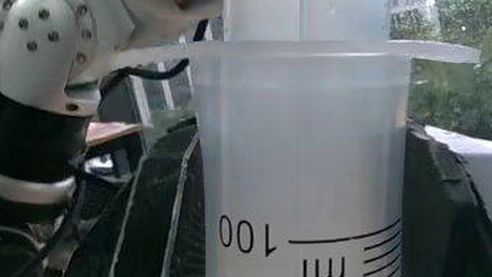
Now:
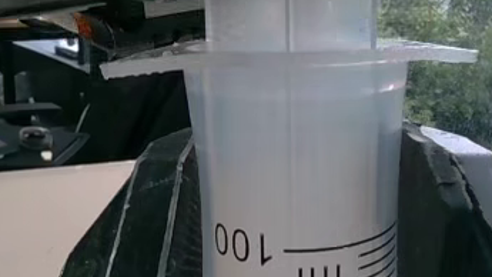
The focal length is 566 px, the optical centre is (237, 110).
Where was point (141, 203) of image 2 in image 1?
on the gripper
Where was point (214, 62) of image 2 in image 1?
moved
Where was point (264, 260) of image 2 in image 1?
moved
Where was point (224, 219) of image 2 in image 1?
moved
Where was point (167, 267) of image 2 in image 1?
on the gripper
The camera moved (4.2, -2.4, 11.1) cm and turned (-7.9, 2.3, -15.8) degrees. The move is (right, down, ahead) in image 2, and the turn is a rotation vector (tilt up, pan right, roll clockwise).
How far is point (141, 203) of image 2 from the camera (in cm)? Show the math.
In image 1: it moves with the camera, so can't triangulate
Depth ≈ 7.5 cm
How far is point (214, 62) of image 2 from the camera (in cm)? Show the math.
In image 1: it moved, so can't triangulate
Depth ≈ 8.0 cm
